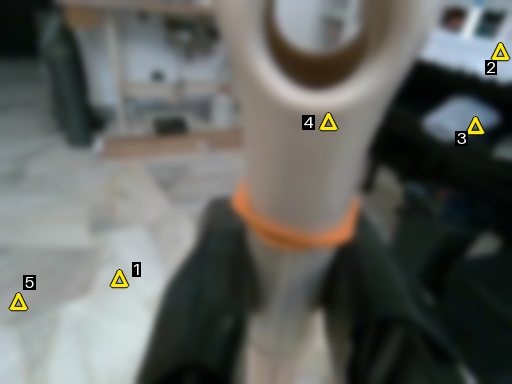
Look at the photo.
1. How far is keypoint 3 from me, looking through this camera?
Around 1.177 meters
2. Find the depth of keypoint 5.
Around 0.955 meters
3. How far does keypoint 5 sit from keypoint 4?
Around 1.198 meters
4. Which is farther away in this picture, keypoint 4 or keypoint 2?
Keypoint 2
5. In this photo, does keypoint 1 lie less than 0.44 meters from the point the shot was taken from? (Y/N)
N
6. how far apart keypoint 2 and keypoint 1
Around 1.472 meters
